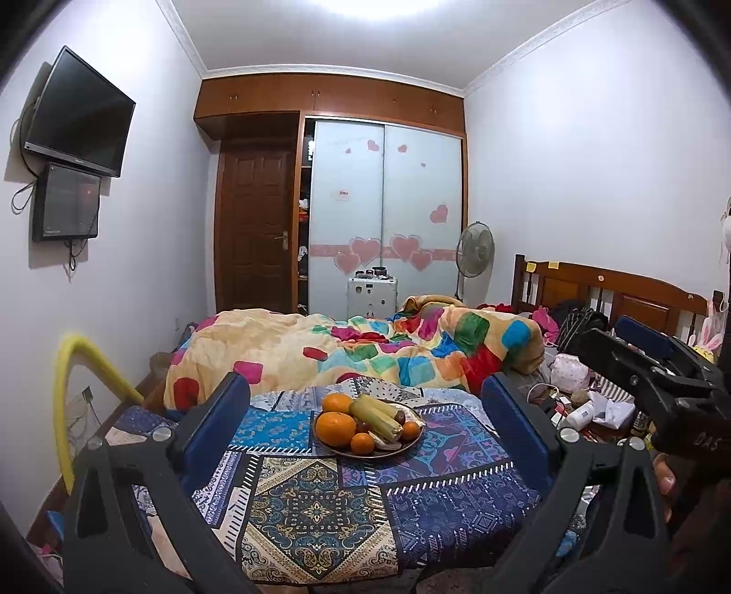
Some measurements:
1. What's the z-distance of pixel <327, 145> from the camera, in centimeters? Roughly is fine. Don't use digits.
Two hundred sixteen centimetres
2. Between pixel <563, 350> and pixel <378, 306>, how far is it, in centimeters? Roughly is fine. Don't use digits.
One hundred thirty-one centimetres
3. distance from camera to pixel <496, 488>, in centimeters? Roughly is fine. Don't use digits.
Thirty centimetres
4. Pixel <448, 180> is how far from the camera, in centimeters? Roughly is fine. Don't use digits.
Two hundred thirty-seven centimetres
